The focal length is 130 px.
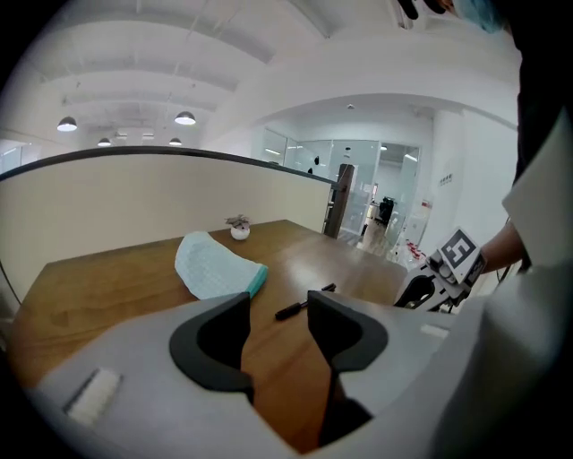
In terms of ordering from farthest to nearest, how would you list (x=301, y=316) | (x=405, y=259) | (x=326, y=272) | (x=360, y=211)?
(x=360, y=211), (x=405, y=259), (x=326, y=272), (x=301, y=316)

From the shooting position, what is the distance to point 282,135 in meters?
3.497

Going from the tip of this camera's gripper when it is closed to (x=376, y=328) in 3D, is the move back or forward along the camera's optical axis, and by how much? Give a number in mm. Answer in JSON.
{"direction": "back", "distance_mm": 71}

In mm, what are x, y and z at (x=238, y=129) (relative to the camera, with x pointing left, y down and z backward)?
(1127, -2484, -2925)

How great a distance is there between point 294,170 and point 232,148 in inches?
133.48

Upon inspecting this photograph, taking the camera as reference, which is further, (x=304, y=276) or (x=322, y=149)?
(x=322, y=149)

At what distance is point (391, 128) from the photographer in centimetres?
209.4

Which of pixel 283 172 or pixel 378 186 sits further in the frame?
pixel 378 186

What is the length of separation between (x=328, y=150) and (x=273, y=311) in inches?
157.91

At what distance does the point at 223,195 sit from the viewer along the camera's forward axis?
0.451 m

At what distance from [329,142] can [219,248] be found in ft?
13.188

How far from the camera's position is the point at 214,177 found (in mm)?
405

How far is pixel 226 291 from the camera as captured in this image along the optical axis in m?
0.197

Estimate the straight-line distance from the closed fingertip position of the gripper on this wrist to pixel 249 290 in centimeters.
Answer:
13.6

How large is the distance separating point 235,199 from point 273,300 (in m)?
0.391

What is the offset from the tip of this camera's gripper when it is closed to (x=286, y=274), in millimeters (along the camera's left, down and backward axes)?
(-2, 58, -191)

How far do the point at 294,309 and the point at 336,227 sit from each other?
5.221 ft

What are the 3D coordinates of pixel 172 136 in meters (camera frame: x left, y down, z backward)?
(3.489, -2.848, -3.071)

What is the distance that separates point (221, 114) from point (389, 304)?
4.849 meters

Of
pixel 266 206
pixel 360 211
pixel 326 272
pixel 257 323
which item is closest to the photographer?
pixel 257 323

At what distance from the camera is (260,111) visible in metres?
2.181

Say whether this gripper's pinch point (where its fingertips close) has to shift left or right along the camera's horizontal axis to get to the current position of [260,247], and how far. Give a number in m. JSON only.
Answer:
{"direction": "left", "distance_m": 0.075}

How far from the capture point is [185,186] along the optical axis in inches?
13.71

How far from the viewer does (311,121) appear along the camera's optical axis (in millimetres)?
3272

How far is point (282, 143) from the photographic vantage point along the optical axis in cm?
359.6

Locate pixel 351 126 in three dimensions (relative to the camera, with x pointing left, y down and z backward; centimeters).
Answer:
(-168.6, -245.8, -266.4)

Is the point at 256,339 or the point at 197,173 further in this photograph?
the point at 197,173
